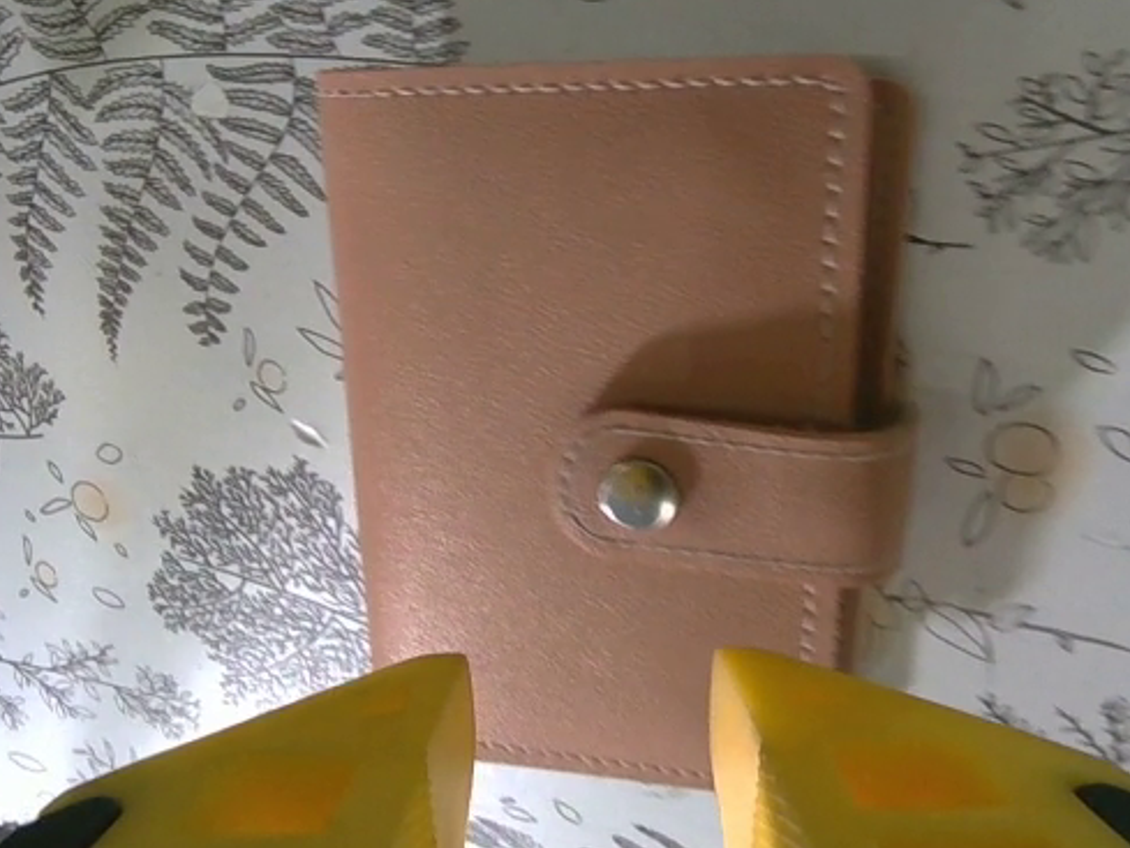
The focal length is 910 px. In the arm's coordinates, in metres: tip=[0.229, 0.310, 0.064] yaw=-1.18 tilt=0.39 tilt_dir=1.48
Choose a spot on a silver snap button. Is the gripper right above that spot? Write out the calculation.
Silver snap button: pixel (634, 493)
Going straight down, the gripper lands at: (662, 570)
Gap right in the image ≈ -0.004 m
Gap up in the image ≈ 0.012 m
Image right, in the arm's axes = (cos(yaw), sin(yaw)) = (cos(-1.18), sin(-1.18)) = (0.381, -0.925)
Image up, in the arm's axes = (-sin(yaw), cos(yaw)) = (0.925, 0.381)
Move = gap right · image right + gap up · image up = -0.004 · (0.381, -0.925) + 0.012 · (0.925, 0.381) = (0.010, 0.008) m
Goal = tip + move = (0.229, 0.310) + (0.010, 0.008) = (0.239, 0.318) m
Distance to move = √(0.010² + 0.008²) = 0.013 m
Lined up (within 0.02 m)? 0.013 < 0.02, so yes
